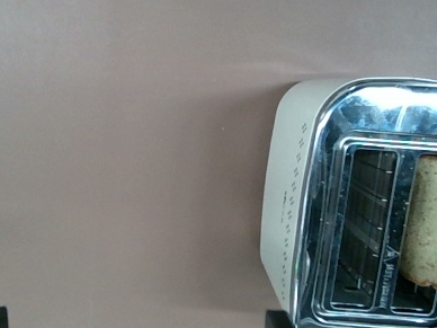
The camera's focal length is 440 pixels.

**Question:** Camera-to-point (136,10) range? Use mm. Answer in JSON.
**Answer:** {"result_mm": 495}

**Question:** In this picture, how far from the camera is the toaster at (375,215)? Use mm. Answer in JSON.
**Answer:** {"result_mm": 391}

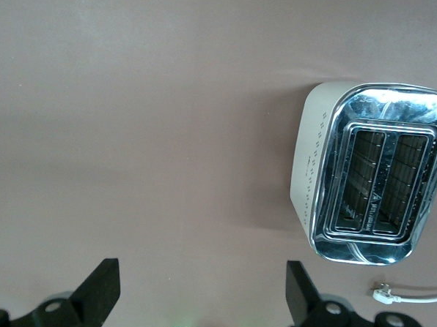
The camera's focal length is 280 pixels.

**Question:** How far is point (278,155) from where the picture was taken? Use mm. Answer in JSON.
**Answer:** {"result_mm": 539}

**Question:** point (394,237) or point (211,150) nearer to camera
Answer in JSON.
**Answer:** {"result": "point (394,237)"}

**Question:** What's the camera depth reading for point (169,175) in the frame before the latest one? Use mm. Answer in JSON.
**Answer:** {"result_mm": 534}

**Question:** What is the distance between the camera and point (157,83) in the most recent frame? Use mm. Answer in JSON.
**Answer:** {"result_mm": 514}

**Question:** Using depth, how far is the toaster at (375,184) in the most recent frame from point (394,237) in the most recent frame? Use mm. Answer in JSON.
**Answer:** {"result_mm": 88}

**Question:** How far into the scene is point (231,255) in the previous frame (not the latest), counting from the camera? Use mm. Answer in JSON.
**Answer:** {"result_mm": 561}

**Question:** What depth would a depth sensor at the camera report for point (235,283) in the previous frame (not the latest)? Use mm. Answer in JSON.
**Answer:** {"result_mm": 568}

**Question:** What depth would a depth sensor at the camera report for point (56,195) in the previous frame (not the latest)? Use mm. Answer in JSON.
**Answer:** {"result_mm": 527}

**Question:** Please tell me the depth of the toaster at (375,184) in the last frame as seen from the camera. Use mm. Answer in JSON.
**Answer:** {"result_mm": 358}

